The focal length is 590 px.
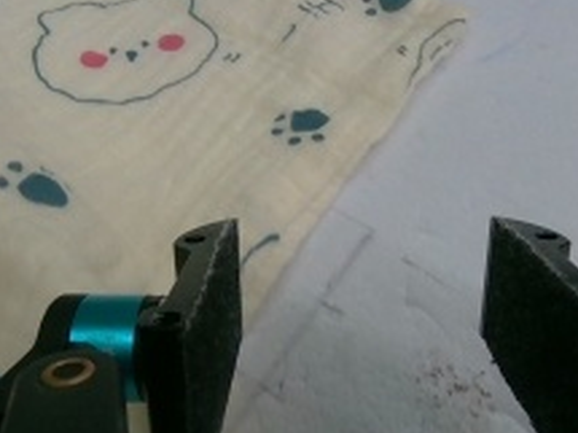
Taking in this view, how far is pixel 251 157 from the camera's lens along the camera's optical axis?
0.515ft

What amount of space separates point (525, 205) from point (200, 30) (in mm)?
110

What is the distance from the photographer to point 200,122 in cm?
16.3

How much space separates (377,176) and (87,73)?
0.09m

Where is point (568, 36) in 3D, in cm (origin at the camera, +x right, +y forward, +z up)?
(9.3, 19.4, 6.0)

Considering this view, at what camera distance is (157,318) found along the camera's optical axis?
7.1 cm

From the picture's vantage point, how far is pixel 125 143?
15.7 cm

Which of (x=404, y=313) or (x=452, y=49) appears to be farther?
(x=452, y=49)

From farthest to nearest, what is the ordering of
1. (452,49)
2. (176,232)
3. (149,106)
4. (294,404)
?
1. (452,49)
2. (149,106)
3. (176,232)
4. (294,404)

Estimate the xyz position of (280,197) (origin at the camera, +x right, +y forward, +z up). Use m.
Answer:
(-0.002, 0.150, 0.005)

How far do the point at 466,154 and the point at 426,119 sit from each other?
1.6 centimetres

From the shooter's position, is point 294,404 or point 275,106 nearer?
point 294,404

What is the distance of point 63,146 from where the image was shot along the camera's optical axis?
155 millimetres

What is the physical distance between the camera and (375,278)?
5.42 inches

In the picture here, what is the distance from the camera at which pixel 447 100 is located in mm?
173

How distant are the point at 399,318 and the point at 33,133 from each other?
0.11 metres

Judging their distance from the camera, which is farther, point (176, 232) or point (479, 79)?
point (479, 79)

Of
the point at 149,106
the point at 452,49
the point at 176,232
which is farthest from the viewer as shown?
the point at 452,49

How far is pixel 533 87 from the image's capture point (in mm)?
179

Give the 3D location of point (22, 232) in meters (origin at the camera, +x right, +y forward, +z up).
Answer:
(-0.057, 0.126, -0.004)

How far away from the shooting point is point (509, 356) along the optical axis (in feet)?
0.30

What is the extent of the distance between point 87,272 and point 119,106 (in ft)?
0.21

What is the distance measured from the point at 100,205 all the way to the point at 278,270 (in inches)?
1.85
